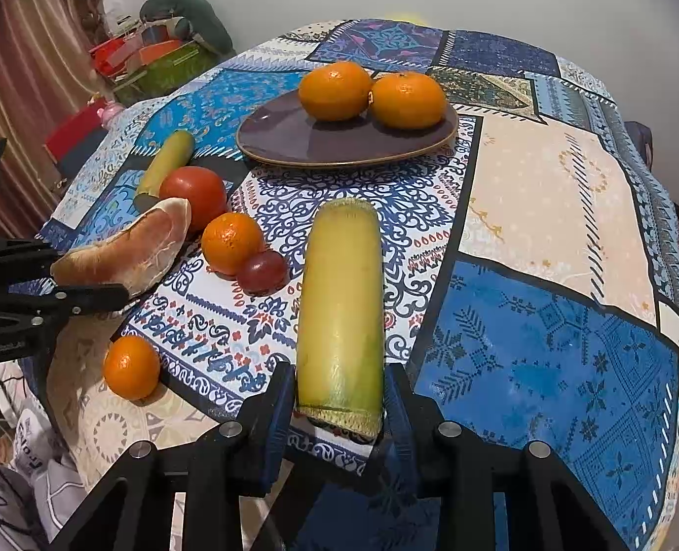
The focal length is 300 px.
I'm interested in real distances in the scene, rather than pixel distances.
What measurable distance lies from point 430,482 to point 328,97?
267mm

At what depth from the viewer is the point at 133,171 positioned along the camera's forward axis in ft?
0.93

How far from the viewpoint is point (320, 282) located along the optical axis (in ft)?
0.40

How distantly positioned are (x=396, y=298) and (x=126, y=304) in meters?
0.17

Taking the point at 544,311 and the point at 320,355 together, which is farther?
the point at 544,311

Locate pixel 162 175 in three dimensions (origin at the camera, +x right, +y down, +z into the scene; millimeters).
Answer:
(-154, -91, 224)

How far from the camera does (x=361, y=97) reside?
23.2 centimetres

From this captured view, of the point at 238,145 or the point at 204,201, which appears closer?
the point at 204,201

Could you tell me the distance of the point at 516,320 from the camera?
14.3 cm

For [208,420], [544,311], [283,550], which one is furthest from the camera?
[544,311]

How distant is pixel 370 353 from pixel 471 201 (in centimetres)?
14.5

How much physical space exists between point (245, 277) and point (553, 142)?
304 mm

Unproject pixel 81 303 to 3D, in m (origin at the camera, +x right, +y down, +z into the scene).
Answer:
(-0.152, 0.013, 0.132)

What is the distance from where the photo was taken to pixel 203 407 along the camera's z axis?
4.95 inches

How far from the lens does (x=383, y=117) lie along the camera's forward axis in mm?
229

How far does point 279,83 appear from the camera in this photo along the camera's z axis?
385mm

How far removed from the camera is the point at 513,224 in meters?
0.18

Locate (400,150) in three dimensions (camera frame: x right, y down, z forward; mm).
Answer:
(47, -97, 218)

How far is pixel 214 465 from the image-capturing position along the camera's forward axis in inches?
2.31

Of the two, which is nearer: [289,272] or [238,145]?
[289,272]

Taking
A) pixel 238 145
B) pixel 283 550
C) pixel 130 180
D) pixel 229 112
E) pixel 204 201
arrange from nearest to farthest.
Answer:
1. pixel 283 550
2. pixel 204 201
3. pixel 238 145
4. pixel 130 180
5. pixel 229 112

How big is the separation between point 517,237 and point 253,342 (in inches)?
6.74

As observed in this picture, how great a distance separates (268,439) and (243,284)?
0.328 ft
